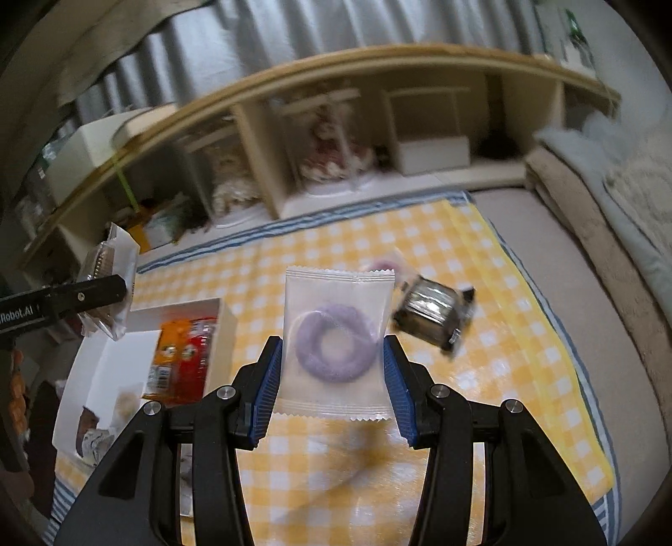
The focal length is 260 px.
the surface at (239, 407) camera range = 6.9 centimeters
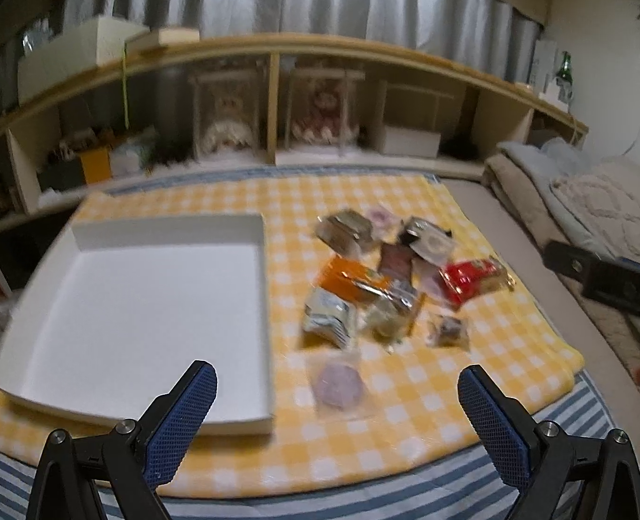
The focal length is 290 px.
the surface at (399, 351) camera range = 29.5 centimeters
